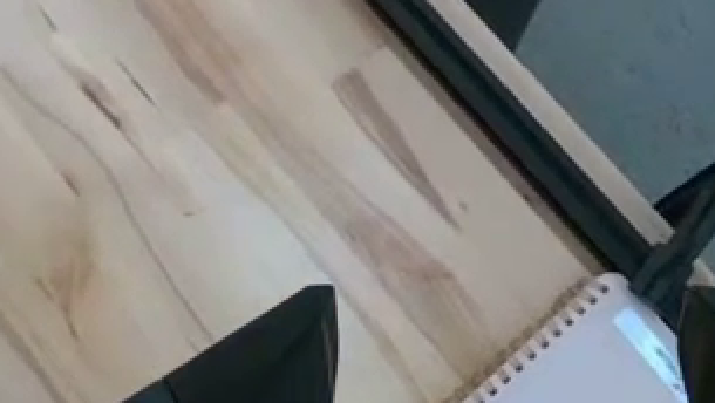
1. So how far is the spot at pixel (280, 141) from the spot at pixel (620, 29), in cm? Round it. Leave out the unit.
115
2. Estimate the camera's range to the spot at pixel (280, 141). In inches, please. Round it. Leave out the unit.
16
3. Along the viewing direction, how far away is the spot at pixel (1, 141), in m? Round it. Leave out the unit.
0.40
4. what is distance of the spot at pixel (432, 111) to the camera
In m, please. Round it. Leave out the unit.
0.41
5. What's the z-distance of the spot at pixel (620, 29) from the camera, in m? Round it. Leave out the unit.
1.38
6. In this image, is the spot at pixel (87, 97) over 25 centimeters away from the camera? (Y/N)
Y.
